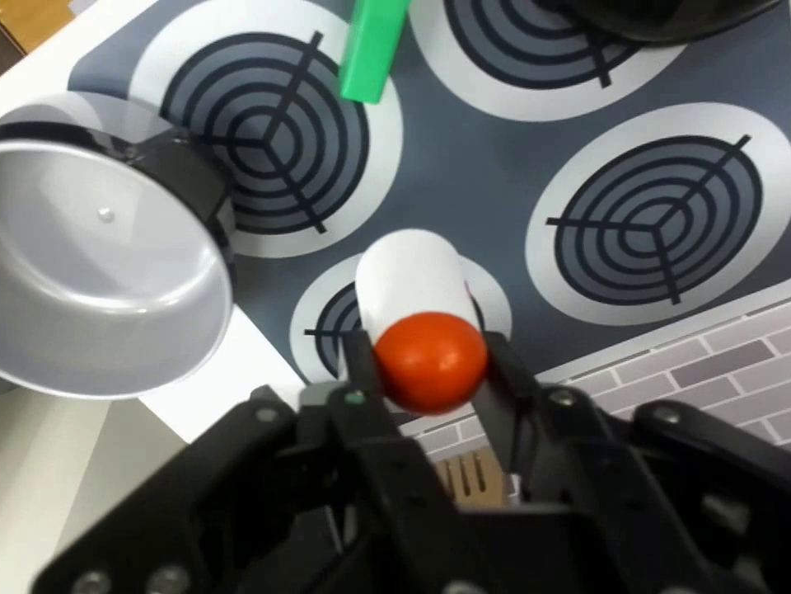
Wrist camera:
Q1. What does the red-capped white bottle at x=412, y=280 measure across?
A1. 3.0cm.

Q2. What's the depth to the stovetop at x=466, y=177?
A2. 26.7cm.

